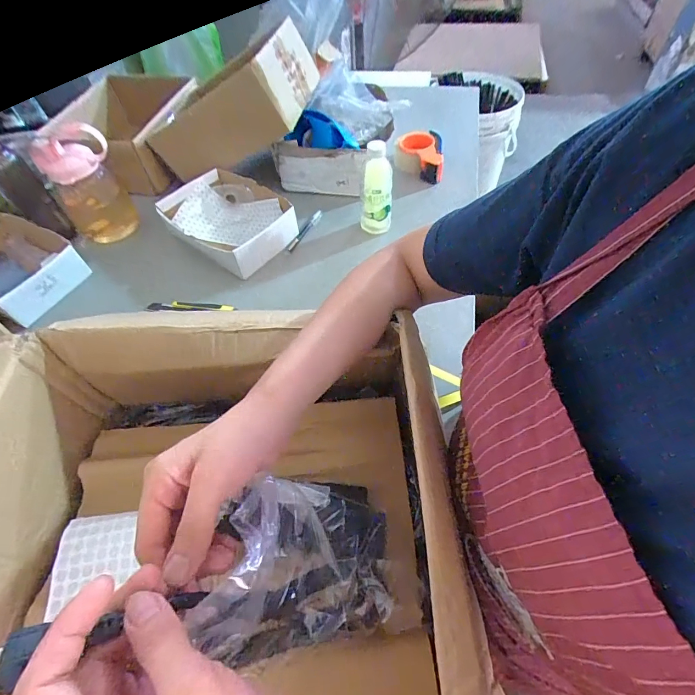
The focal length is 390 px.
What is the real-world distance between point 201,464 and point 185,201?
0.711 meters

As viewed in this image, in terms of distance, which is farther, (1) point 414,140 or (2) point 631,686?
(1) point 414,140

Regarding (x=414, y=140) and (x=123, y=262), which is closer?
(x=123, y=262)

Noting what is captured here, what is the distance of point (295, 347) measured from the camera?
331 millimetres

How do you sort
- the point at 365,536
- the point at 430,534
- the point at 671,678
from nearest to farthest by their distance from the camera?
the point at 671,678
the point at 430,534
the point at 365,536

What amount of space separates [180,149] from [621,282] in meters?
1.043

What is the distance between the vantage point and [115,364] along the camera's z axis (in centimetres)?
41.2

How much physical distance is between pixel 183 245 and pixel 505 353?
719mm

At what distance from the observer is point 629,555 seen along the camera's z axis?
164 millimetres

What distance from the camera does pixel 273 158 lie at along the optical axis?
81.1cm

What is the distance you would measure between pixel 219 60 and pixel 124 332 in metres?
1.591

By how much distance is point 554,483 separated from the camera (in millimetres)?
200

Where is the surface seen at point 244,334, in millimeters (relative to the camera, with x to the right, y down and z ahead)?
(-108, -14, 408)

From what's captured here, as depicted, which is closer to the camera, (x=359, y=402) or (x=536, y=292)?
(x=536, y=292)

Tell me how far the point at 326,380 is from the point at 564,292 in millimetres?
196

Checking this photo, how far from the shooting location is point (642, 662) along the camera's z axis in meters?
0.160

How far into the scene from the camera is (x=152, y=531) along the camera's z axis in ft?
0.818

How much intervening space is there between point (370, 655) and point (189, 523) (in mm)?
209

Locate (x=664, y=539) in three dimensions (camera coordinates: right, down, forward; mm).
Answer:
(134, 81, 164)

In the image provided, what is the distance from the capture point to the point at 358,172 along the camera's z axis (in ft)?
2.606

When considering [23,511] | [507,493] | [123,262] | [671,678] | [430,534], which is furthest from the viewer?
[123,262]

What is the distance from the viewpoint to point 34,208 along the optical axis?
78.4 centimetres

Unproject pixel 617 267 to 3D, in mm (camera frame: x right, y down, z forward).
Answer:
(145, -43, 208)
